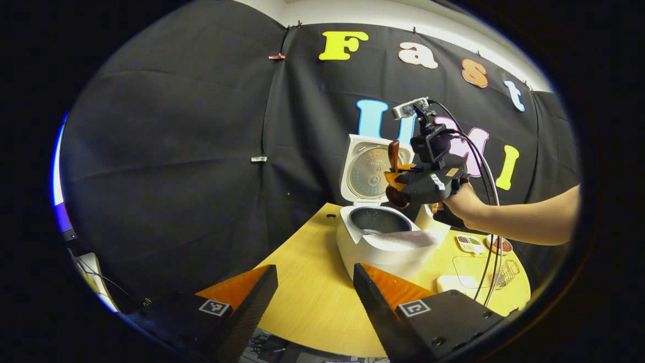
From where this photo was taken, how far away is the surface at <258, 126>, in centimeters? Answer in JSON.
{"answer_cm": 88.1}
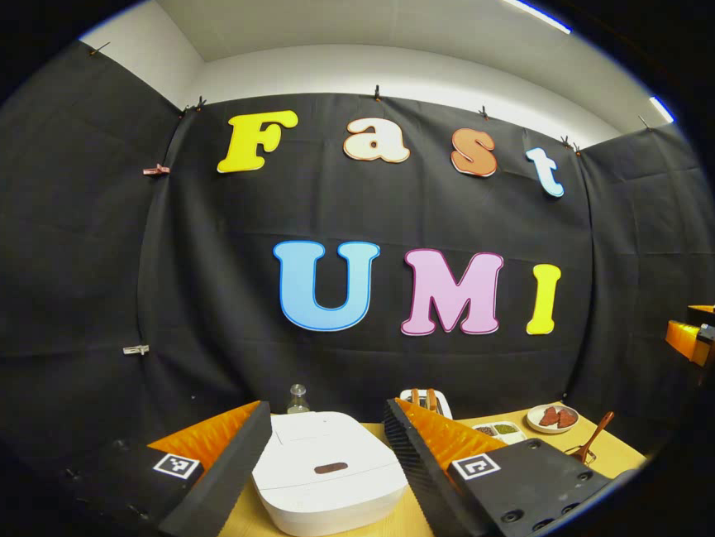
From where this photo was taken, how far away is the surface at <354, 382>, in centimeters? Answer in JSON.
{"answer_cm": 78.3}
